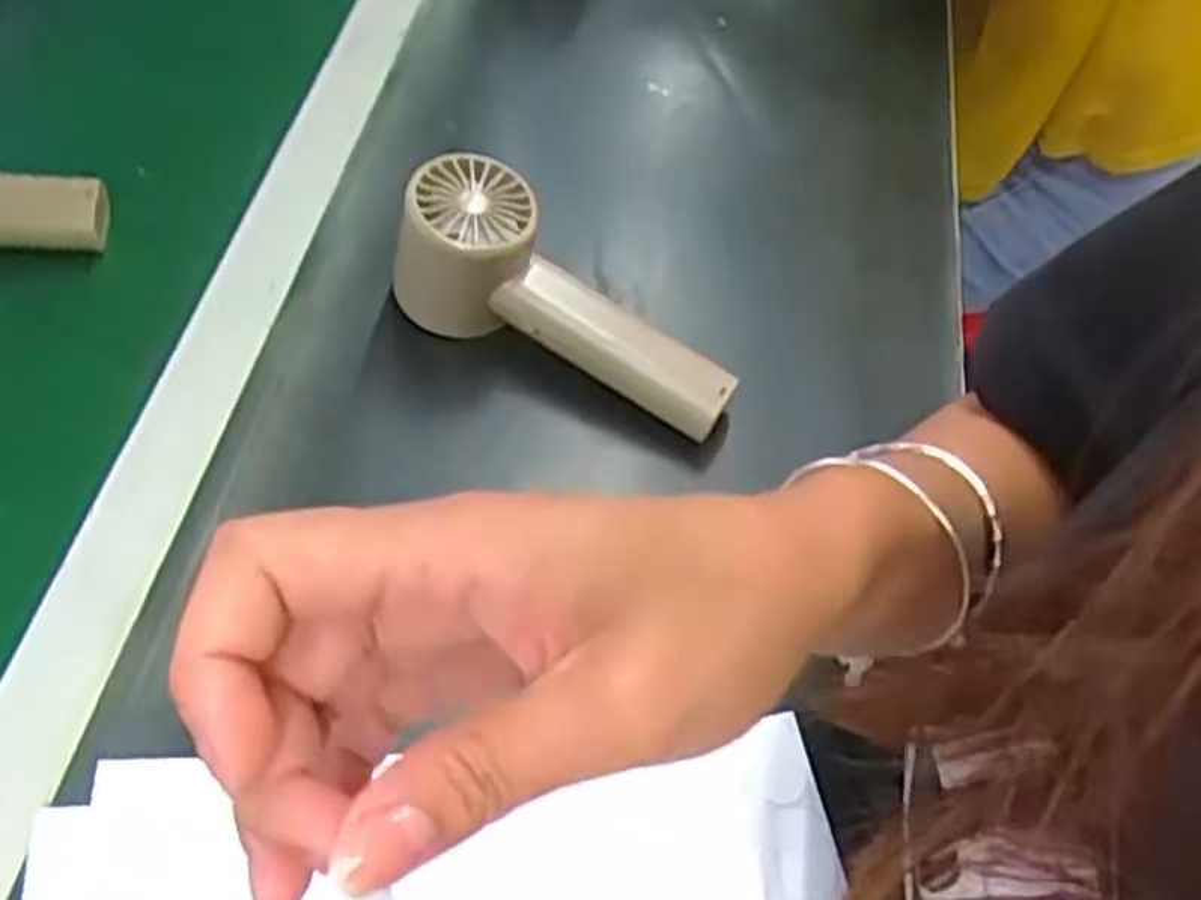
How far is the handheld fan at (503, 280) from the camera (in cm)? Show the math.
Edge pixels: (396, 241), (737, 381)
Actual size ≈ 16.1 cm
Size in the image = √((737 − 396)² + (381 − 241)²) = 369 px
Focal length ≈ 1100 px
Distance from the camera = focal length × actual size ÷ size in the image = 1100 × 16.1 ÷ 369 = 48.0 cm
